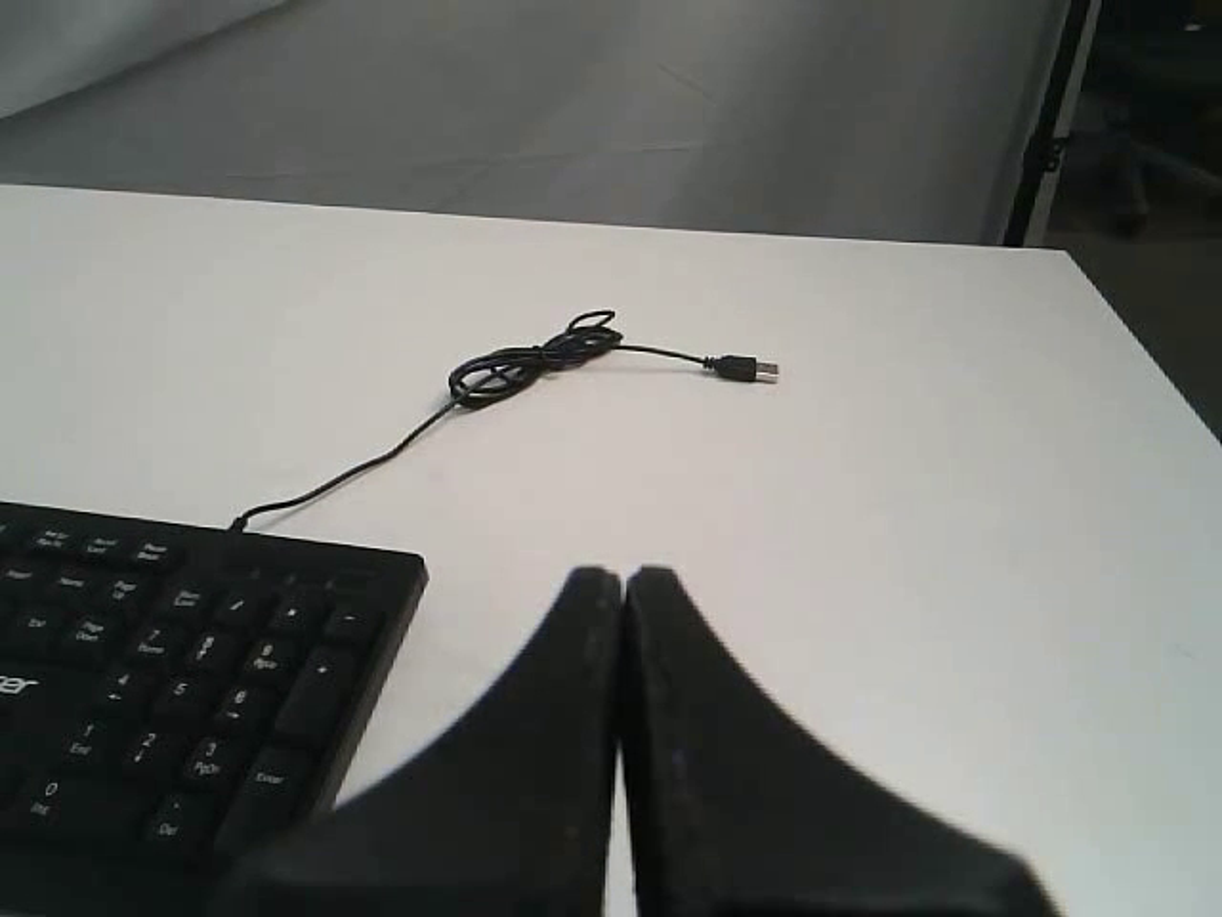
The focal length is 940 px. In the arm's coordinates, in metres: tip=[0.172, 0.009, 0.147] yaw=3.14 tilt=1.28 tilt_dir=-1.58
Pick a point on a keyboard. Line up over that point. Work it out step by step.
Keyboard: at (193, 673)
Going straight down, the gripper lands: below the image
Error right in the image: about -0.122 m
Error up in the image: about 0.110 m
Image right, in the arm's axes = (cos(yaw), sin(yaw)) = (cos(3.14), sin(3.14)) = (-1.000, 0.002)
Image up, in the arm's axes = (-sin(yaw), cos(yaw)) = (-0.002, -1.000)
Move = error right * image right + error up * image up = -0.122 * (-1.000, 0.002) + 0.110 * (-0.002, -1.000) = (0.122, -0.110) m
Target = tip + move = (0.172, 0.009) + (0.122, -0.110) = (0.294, -0.101) m
Length of the move = sqrt(0.122^2 + (-0.110)^2) = 0.164 m
Already lined up (within 0.02 m)? 0.164 >= 0.02, so no
